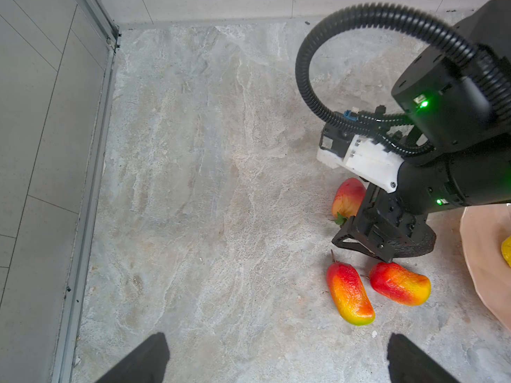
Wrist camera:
Suppose the arm on whichever side of the frame is closer handles the red mango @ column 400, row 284. Is that the right-side arm?
yes
Assuming grippers parked at each side edge of the image and the closer one picks things up, will the right gripper pick up the red mango?
yes
